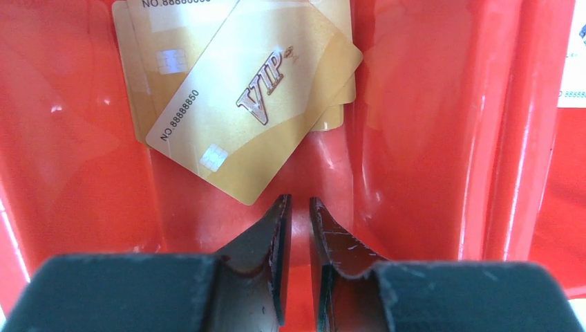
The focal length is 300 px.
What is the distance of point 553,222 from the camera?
0.183m

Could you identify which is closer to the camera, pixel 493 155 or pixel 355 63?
pixel 493 155

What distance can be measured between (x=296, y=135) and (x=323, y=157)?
0.073 ft

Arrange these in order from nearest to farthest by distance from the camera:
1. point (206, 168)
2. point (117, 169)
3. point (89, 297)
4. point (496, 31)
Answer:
point (89, 297)
point (496, 31)
point (117, 169)
point (206, 168)

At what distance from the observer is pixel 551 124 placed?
0.240 ft

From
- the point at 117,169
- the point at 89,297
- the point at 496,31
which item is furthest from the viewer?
the point at 117,169

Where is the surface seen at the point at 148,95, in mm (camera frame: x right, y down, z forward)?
(-58, -27, 115)

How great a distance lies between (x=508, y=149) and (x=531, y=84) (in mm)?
16

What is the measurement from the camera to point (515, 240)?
0.081m

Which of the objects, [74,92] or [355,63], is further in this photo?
[355,63]

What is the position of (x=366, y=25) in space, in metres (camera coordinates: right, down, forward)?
(0.028, -0.056, 0.119)

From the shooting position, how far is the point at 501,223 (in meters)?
0.080

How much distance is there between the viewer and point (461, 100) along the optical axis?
2.98 inches

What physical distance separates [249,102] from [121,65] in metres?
0.049

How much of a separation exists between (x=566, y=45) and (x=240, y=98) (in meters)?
0.100

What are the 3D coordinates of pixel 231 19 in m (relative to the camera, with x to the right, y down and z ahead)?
(-0.026, -0.056, 0.114)

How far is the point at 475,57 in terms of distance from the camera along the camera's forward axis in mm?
71

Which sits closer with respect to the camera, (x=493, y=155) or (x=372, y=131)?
(x=493, y=155)

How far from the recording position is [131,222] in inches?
4.44

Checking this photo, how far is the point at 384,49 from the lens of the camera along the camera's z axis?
109 mm

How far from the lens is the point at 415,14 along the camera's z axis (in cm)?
9.0

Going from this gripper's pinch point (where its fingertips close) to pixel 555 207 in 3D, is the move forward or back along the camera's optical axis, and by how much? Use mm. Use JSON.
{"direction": "forward", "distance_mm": 33}

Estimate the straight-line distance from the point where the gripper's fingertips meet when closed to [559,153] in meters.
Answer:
0.153

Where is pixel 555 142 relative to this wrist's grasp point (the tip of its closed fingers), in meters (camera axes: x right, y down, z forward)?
(0.145, -0.032, 0.017)

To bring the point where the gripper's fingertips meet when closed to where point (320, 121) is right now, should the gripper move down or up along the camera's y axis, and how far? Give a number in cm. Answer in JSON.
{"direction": "up", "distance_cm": 3.9}

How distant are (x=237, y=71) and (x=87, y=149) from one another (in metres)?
0.059
